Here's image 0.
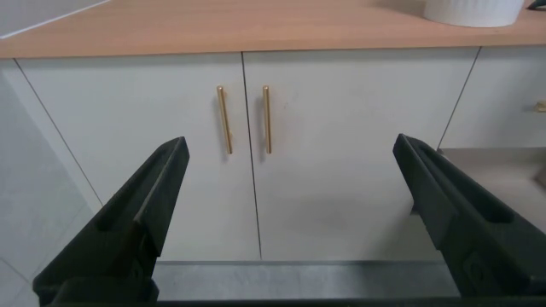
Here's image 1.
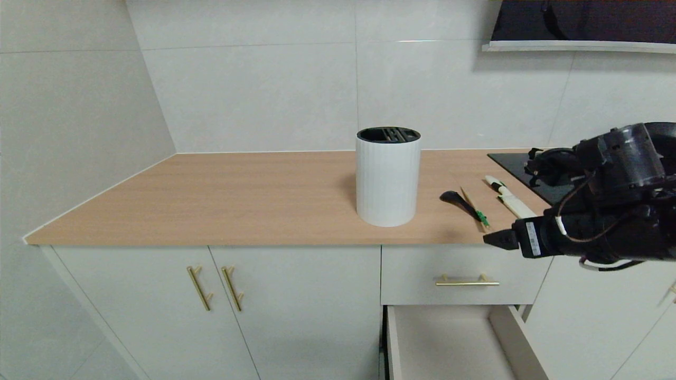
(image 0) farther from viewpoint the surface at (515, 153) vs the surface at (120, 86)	surface at (515, 153)
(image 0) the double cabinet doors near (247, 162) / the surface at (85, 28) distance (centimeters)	41.8
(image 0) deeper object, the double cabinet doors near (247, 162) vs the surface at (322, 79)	double cabinet doors near (247, 162)
